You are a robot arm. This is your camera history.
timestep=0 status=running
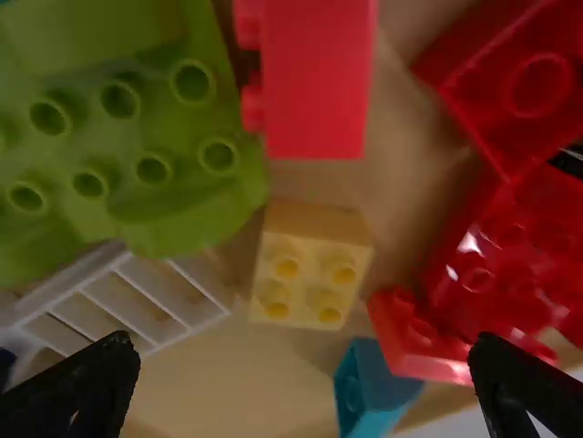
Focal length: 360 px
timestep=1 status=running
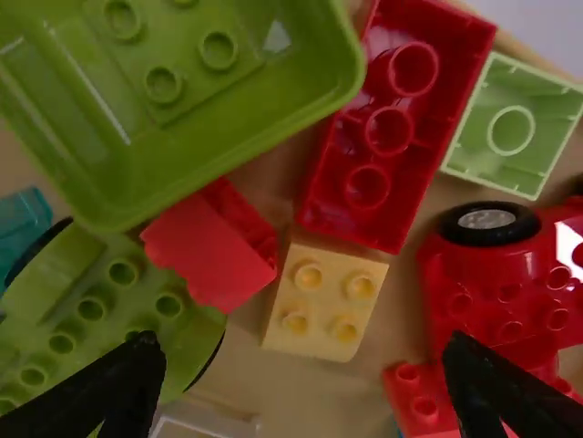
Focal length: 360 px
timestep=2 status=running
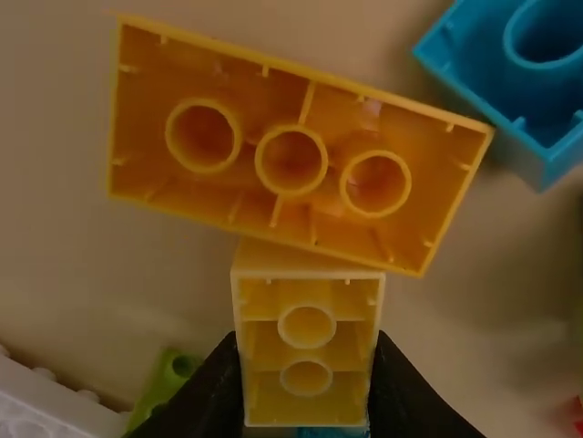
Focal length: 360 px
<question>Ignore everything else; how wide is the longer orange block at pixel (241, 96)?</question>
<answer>3 cm</answer>
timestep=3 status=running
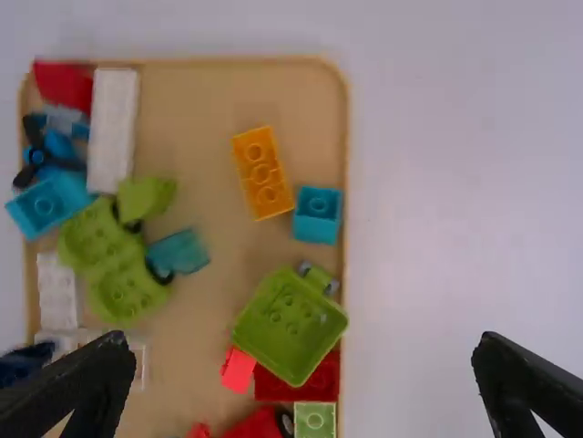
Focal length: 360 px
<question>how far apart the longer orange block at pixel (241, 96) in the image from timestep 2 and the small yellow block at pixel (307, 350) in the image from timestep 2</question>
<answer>6 cm</answer>
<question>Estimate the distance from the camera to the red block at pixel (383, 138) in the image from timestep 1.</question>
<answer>10 cm</answer>
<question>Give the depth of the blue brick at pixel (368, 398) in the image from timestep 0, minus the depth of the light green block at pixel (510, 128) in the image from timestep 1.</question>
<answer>3 cm</answer>
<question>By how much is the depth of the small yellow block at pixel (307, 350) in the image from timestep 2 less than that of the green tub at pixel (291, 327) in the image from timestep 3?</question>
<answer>17 cm</answer>
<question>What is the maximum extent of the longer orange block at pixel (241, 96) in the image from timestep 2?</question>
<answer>6 cm</answer>
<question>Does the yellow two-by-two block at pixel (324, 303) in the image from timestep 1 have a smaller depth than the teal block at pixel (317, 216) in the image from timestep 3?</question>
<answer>yes</answer>
